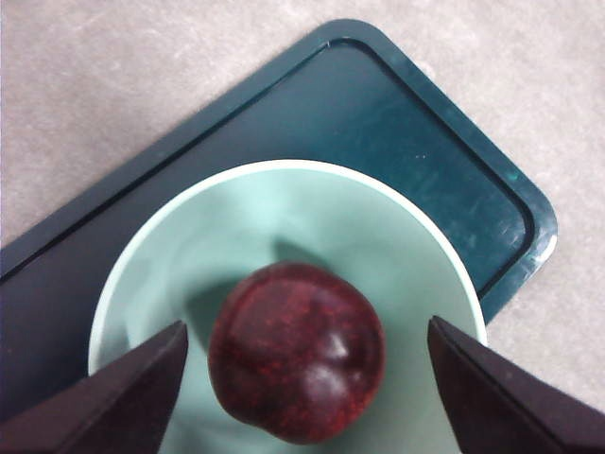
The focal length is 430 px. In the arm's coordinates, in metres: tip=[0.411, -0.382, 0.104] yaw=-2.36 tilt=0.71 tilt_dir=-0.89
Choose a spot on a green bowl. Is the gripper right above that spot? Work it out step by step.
Green bowl: pixel (257, 215)
Where the gripper would land: (310, 334)
Offset right in the image ≈ -0.019 m
Offset up in the image ≈ 0.047 m
Image right, in the arm's axes = (cos(yaw), sin(yaw)) = (cos(-2.36), sin(-2.36)) = (-0.710, -0.704)
Image up, in the arm's axes = (-sin(yaw), cos(yaw)) = (0.704, -0.710)
Move = offset right · image right + offset up · image up = -0.019 · (-0.710, -0.704) + 0.047 · (0.704, -0.710) = (0.047, -0.020) m
Target = tip + move = (0.411, -0.382) + (0.047, -0.020) = (0.458, -0.402) m
Length of the move = √(0.047² + (-0.020)²) = 0.051 m
Lined up (within 0.02 m)? 0.051 ≥ 0.02, so no
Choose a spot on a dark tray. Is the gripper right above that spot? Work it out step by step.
Dark tray: pixel (343, 99)
Where the gripper would land: (310, 334)
Offset right in the image ≈ 0.021 m
Offset up in the image ≈ 0.122 m
Image right, in the arm's axes = (cos(yaw), sin(yaw)) = (cos(-2.36), sin(-2.36)) = (-0.710, -0.704)
Image up, in the arm's axes = (-sin(yaw), cos(yaw)) = (0.704, -0.710)
Move = offset right · image right + offset up · image up = 0.021 · (-0.710, -0.704) + 0.122 · (0.704, -0.710) = (0.071, -0.101) m
Target = tip + move = (0.411, -0.382) + (0.071, -0.101) = (0.482, -0.483) m
Length of the move = √(0.071² + (-0.101)²) = 0.123 m
Lined up (within 0.02 m)? 0.123 ≥ 0.02, so no
